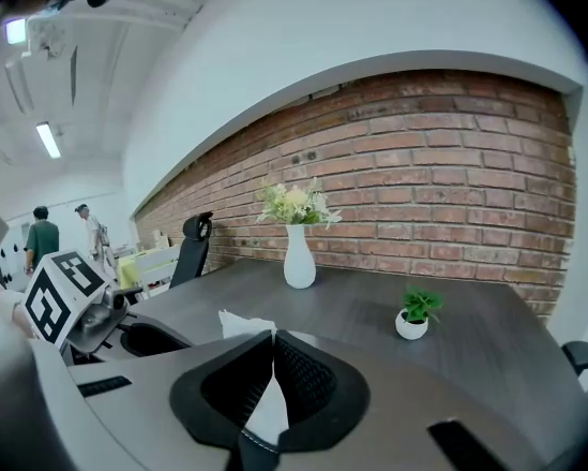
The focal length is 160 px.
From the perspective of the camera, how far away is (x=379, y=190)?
1.685 feet

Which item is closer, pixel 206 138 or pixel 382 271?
pixel 382 271

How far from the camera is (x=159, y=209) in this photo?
156.0 cm

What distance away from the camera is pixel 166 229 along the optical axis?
1.534 metres

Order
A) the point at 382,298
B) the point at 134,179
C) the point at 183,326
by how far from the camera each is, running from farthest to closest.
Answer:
1. the point at 134,179
2. the point at 382,298
3. the point at 183,326

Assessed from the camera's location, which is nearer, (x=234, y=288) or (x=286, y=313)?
(x=286, y=313)

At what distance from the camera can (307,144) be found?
1.968ft

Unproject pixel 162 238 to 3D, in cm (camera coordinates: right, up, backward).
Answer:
(-155.8, -1.0, -156.4)

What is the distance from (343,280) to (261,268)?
0.359 meters

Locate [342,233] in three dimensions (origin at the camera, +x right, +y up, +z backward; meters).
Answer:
(0.183, 0.009, -0.606)

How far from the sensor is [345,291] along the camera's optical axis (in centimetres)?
45.7

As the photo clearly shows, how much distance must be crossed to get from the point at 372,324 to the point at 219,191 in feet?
3.258

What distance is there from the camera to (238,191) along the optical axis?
2.743 feet

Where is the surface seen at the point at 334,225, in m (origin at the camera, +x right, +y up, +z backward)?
(0.156, 0.038, -0.616)

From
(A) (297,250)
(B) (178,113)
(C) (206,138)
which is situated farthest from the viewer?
(B) (178,113)

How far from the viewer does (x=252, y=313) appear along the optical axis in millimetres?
382

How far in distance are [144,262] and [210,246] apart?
51.8cm

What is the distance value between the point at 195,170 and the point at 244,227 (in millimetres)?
630

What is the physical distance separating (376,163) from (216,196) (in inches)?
34.42

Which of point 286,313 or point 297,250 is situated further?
point 297,250

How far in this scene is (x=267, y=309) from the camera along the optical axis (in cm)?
39.8

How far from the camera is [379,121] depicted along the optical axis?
46.1 cm

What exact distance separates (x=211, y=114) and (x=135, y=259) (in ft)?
3.462
